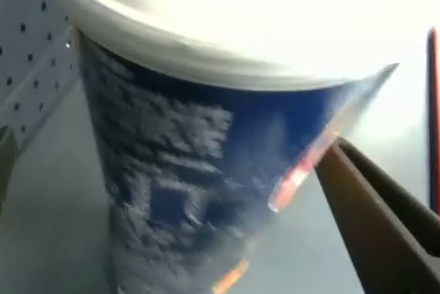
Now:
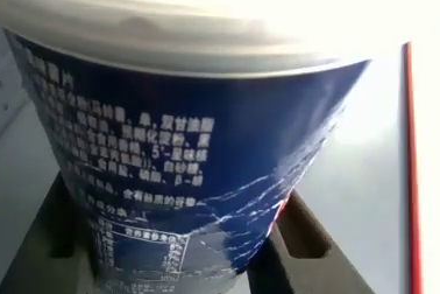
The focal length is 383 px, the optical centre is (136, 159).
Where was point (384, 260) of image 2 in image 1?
hidden
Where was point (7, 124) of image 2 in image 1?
[59, 99]
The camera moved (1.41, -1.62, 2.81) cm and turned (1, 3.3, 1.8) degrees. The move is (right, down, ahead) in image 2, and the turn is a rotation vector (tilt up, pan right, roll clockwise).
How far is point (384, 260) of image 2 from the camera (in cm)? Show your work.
In image 1: hidden, so can't triangulate
Estimated depth ≈ 23.6 cm
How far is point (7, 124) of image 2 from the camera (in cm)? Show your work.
In image 1: (59, 99)
Lens distortion: small
With the camera's turn undone = (59, 99) rotated by (-1, -3.3, -1.8) degrees = (34, 108)
Shift in x = 34 − 7 = 27 px
Pixels from centre = 34 − 136 = -102 px
Depth = (focal length × move right − pixels from centre × move ahead) ÷ shift = (383 × 1.41 − (-102) × 2.81) ÷ 27 = (540.03 − (-286.62)) ÷ 27 = 826.65 ÷ 27 = 30.6 cm
